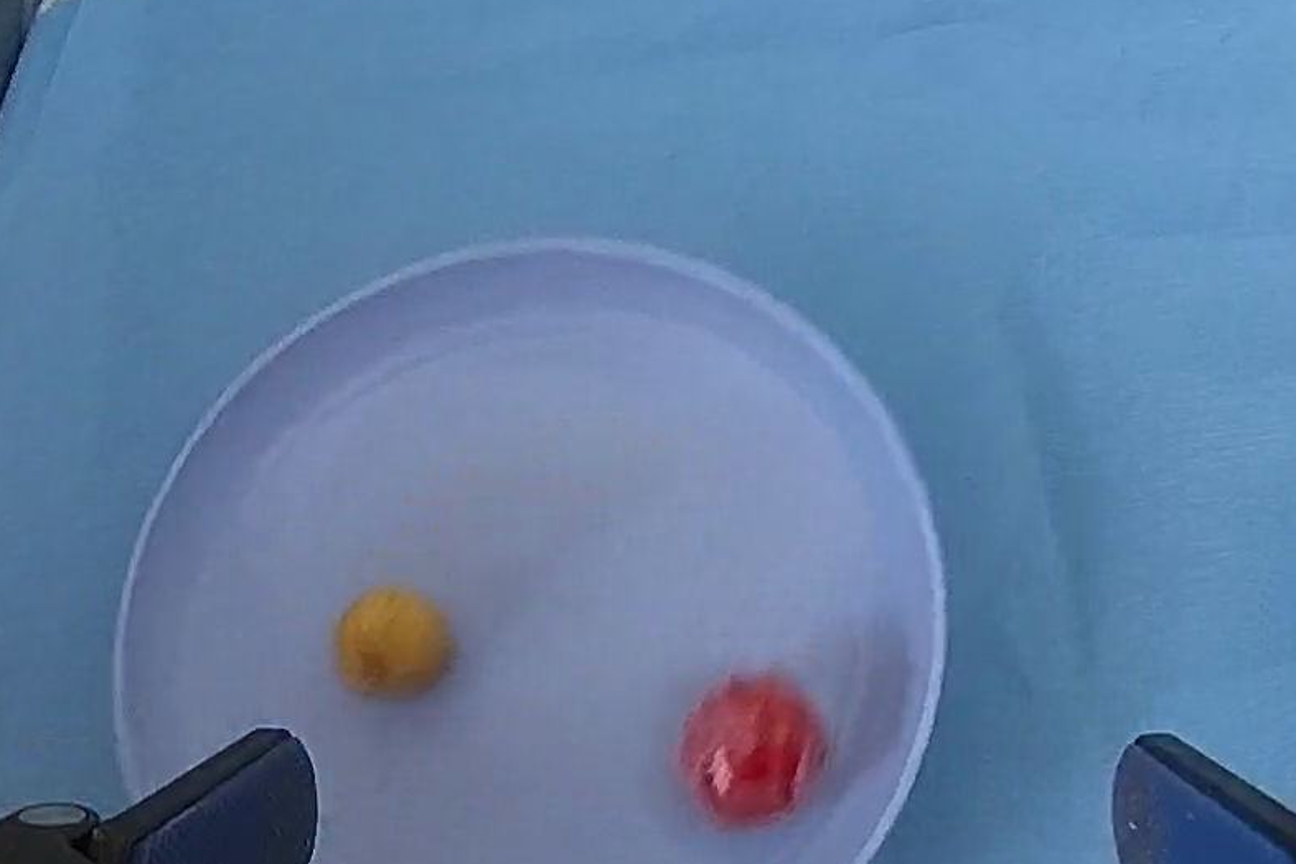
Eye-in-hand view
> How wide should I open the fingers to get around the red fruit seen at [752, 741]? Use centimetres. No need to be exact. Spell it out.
three centimetres
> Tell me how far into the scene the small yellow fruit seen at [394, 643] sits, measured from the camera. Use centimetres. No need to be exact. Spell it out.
twenty-seven centimetres
